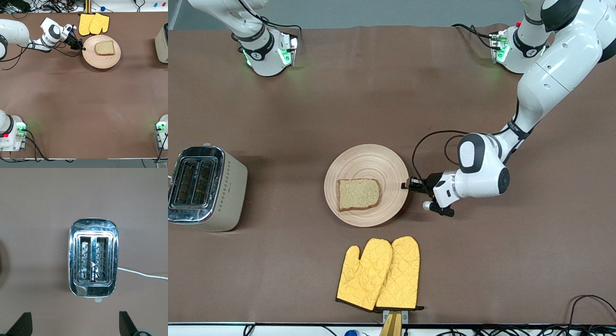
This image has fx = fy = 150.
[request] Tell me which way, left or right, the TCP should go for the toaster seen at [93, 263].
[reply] right
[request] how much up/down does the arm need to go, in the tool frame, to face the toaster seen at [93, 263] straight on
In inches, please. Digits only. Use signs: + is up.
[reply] 0.6
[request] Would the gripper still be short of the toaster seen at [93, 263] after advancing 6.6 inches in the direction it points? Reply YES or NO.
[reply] YES.
